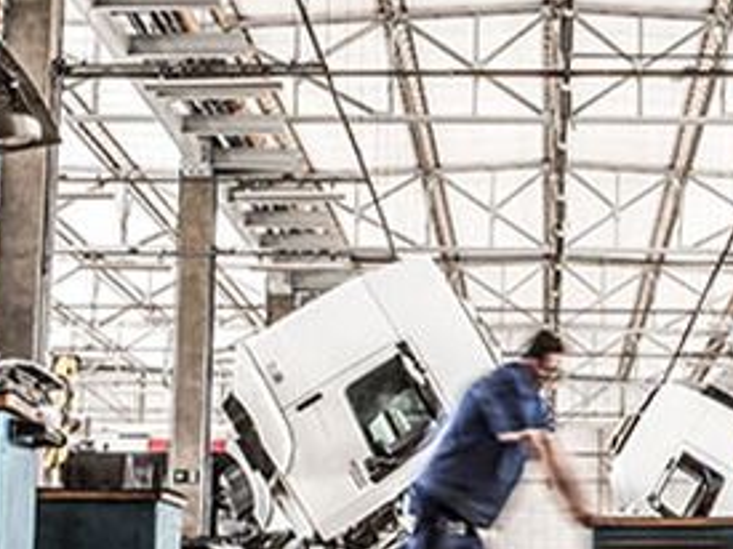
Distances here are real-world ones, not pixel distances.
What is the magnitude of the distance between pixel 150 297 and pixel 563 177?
29.4 feet

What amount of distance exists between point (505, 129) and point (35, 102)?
14.8 metres

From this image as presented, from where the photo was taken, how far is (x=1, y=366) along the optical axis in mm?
7302

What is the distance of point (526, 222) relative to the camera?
25.7 m

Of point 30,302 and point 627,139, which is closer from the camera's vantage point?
point 30,302

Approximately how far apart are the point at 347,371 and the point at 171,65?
5.85m

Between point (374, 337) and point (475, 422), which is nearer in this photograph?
point (475, 422)

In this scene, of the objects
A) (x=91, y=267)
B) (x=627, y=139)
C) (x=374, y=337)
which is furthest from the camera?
(x=91, y=267)

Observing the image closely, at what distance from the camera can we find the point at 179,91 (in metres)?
18.5

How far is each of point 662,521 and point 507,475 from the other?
3.25 ft

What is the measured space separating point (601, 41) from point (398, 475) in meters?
7.35

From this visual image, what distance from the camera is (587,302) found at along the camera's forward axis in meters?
30.2

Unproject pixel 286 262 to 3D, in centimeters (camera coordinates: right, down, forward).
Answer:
(-96, -15, 2388)

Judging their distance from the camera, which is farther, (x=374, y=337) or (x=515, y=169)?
(x=515, y=169)

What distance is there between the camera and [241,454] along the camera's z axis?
13.7 m

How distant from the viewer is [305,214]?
77.7ft

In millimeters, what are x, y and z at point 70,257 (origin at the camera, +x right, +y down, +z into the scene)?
(-3778, -227, 25673)

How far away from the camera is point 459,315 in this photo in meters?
12.6

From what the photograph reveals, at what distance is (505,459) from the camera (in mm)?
8096

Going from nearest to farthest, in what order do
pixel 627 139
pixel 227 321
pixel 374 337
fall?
pixel 374 337, pixel 627 139, pixel 227 321

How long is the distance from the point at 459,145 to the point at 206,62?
5343 millimetres

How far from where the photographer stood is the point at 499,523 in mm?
8465

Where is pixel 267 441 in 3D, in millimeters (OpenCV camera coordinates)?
(-639, 1088, 12995)
